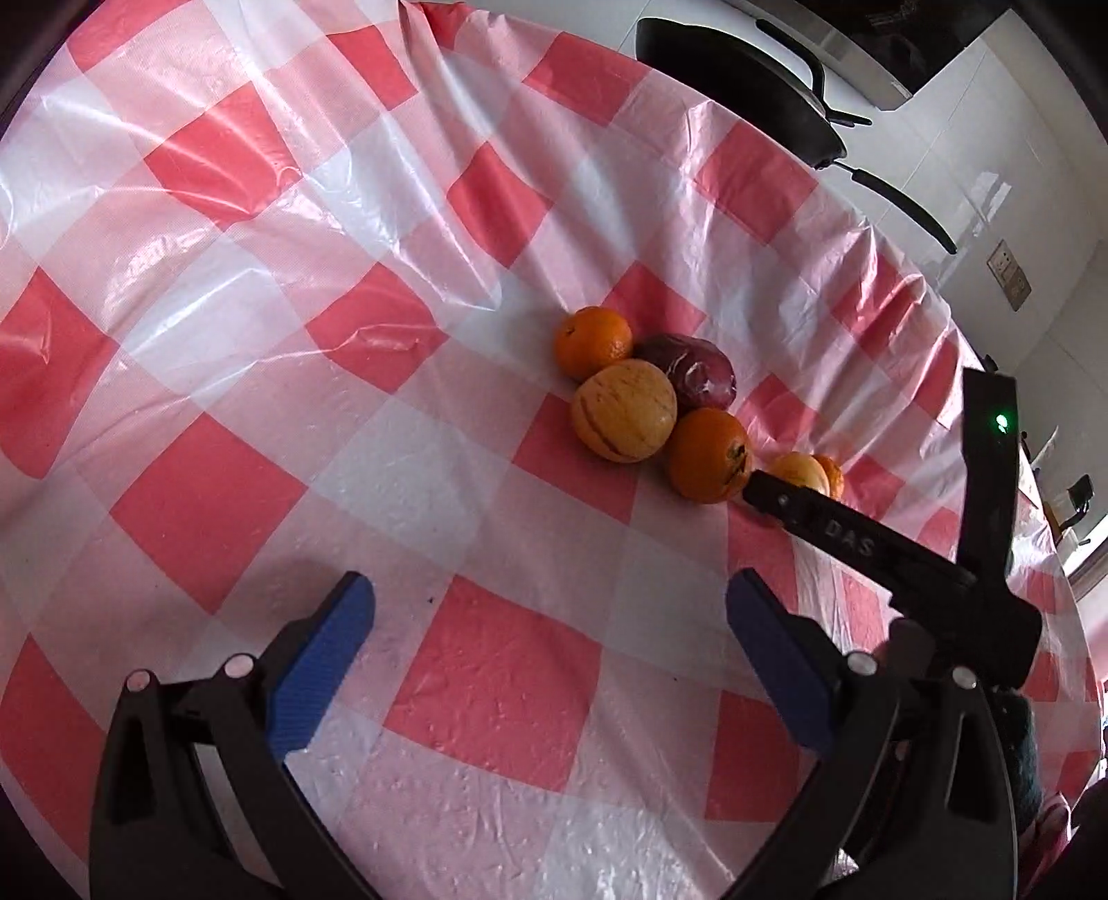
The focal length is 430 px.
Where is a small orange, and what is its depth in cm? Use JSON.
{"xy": [594, 338], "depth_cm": 20.2}
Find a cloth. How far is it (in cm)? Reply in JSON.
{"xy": [298, 245], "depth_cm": 13.2}
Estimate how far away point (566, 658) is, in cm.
12.7
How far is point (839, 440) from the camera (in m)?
0.255
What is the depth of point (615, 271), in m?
0.226
